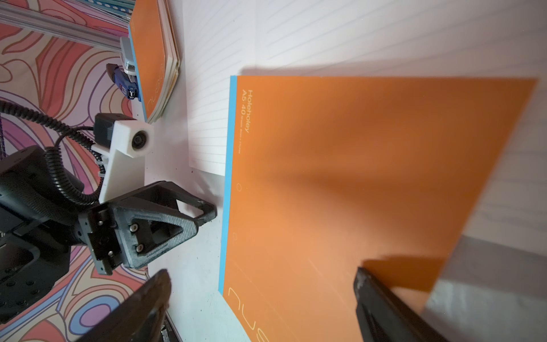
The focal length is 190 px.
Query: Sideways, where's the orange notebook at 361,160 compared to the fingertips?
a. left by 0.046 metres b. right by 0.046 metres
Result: b. right by 0.046 metres
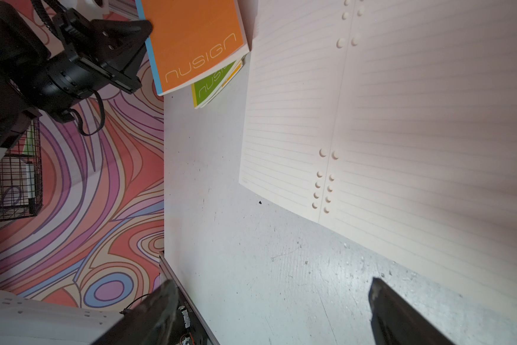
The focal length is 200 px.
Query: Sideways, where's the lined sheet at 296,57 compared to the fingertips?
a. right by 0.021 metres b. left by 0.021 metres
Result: a. right by 0.021 metres
